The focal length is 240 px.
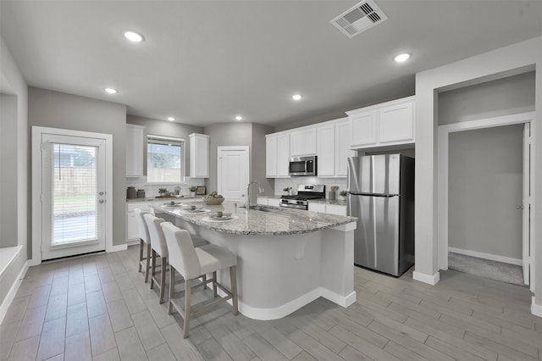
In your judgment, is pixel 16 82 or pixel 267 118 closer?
pixel 16 82

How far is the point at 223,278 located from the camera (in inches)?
104

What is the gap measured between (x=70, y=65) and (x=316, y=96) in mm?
3337

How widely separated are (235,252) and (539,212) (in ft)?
9.74

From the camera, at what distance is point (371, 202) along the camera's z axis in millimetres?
3404

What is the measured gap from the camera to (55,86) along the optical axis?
3553 mm

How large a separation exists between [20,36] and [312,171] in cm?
430

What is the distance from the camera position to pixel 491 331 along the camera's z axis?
2051mm

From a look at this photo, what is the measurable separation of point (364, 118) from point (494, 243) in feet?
9.60

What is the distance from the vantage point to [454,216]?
4.25 m

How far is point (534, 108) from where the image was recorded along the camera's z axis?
2559 millimetres

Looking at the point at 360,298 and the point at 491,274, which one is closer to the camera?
the point at 360,298

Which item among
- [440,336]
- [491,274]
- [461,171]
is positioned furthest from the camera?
[461,171]

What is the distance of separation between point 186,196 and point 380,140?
4.43m

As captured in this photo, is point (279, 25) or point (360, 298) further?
point (360, 298)

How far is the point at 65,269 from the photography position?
3.43 meters

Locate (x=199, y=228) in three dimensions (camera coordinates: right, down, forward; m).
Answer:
(-0.91, 0.61, 3.07)

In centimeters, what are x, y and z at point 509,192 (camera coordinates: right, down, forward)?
(370, 19, 372)

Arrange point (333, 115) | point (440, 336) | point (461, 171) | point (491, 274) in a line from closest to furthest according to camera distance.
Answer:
1. point (440, 336)
2. point (491, 274)
3. point (461, 171)
4. point (333, 115)

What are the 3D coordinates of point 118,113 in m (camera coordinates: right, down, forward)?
(-2.74, -1.20, 4.34)

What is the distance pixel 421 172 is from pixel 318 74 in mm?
1809

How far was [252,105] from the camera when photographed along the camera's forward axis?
448 cm

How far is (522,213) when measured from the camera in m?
3.62
